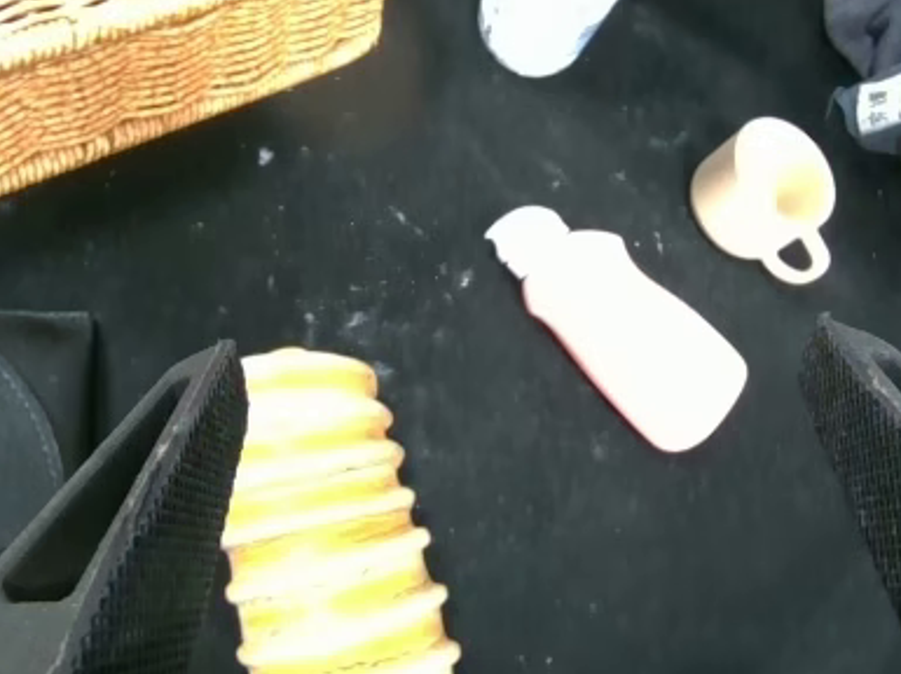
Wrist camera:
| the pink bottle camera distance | 295 mm. |
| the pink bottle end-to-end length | 116 mm. |
